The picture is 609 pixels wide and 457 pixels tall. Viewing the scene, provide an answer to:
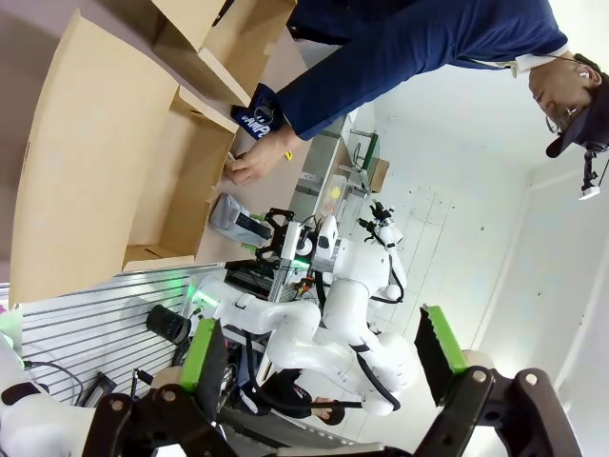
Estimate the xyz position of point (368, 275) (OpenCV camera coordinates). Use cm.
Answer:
(14.4, 9.4, 76.3)

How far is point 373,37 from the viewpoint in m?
0.542

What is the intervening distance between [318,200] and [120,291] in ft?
4.623

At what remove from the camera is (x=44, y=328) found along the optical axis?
0.509 metres

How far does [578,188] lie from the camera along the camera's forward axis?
2331 mm

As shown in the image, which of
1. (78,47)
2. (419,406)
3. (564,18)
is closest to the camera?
(78,47)

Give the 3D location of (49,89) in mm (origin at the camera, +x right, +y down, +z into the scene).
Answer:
(-190, -108, 191)

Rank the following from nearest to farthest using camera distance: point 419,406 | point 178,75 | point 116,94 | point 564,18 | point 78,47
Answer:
1. point 78,47
2. point 116,94
3. point 178,75
4. point 564,18
5. point 419,406

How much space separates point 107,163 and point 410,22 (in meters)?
0.544

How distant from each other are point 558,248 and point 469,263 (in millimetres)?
1161

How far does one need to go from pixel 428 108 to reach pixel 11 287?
11.664 ft

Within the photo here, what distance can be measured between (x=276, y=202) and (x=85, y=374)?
75.2 cm

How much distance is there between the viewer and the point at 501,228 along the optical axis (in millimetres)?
3433

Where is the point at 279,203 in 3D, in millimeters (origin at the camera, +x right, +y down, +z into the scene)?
(-82, -100, 1125)

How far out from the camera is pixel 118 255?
1.229 feet

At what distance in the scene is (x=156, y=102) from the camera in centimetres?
33.4

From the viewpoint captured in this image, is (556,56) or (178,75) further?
(556,56)

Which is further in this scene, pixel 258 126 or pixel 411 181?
pixel 411 181

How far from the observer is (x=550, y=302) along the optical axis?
88.51 inches

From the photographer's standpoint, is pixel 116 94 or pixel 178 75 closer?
pixel 116 94

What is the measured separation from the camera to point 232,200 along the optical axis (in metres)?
0.749

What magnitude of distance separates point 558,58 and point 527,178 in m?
3.497

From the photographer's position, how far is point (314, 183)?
6.776 ft
